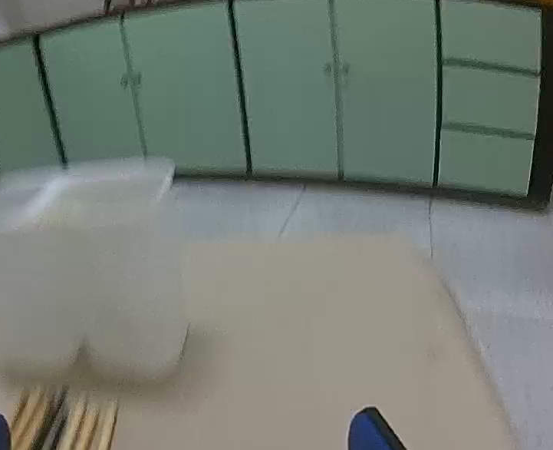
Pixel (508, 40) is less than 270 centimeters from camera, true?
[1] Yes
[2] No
[1] Yes

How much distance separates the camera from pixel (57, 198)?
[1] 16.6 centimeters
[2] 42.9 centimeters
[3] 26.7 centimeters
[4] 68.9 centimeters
[3] 26.7 centimeters

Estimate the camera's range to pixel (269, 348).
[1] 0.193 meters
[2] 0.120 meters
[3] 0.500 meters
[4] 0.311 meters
[4] 0.311 meters

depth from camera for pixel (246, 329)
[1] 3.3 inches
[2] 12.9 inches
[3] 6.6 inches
[2] 12.9 inches

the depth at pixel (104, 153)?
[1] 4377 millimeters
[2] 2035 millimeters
[2] 2035 millimeters

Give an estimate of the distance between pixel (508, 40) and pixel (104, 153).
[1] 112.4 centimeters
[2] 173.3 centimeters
[2] 173.3 centimeters

